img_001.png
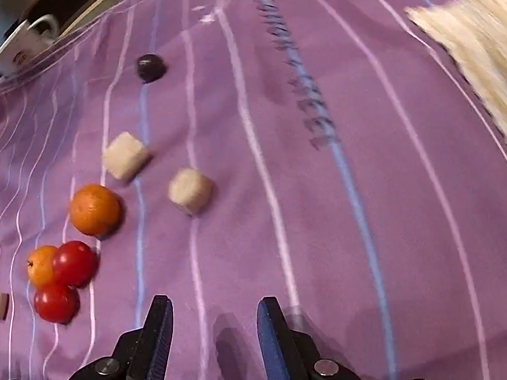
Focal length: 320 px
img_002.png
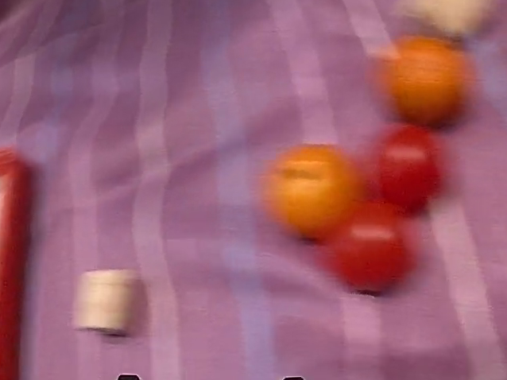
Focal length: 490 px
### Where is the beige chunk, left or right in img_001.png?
left

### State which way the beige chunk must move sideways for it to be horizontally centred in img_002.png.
right

